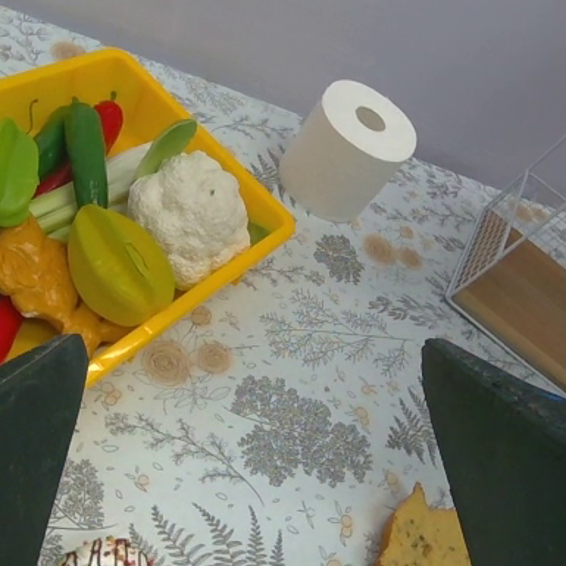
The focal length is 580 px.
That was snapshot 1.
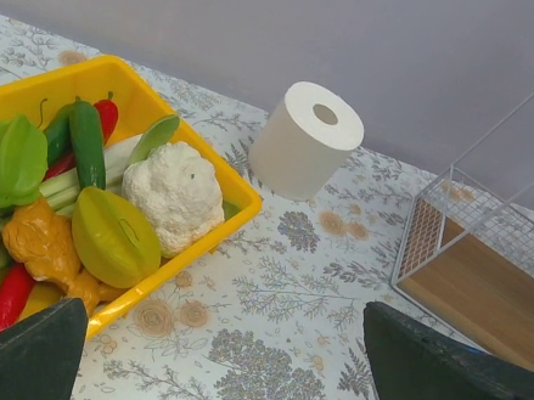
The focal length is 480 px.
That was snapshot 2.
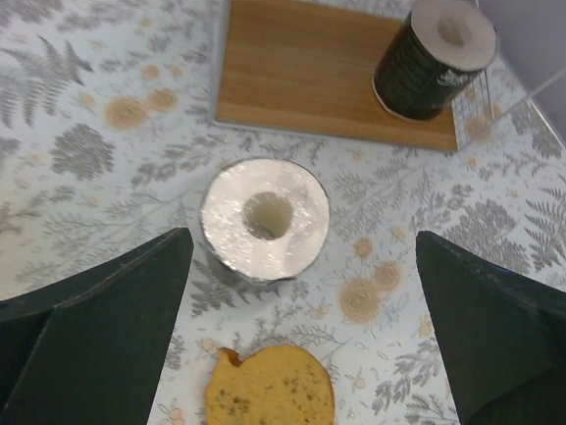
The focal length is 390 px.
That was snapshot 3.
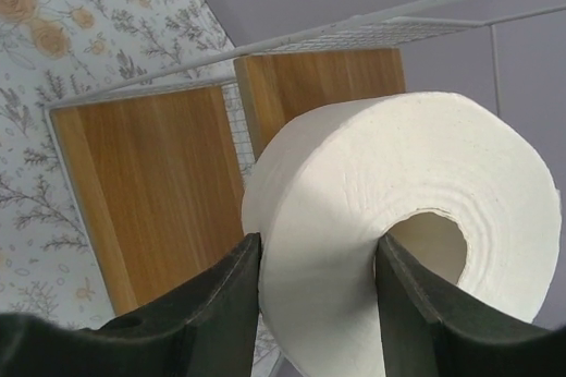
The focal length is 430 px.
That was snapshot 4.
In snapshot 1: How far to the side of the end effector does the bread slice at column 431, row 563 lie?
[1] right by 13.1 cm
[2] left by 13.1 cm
[1]
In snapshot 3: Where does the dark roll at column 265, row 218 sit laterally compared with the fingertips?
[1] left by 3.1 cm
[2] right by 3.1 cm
[1]
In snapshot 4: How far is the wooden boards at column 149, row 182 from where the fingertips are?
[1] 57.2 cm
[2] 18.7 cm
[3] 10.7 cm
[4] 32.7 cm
[4]
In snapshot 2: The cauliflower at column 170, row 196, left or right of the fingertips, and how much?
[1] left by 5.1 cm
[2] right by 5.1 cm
[1]
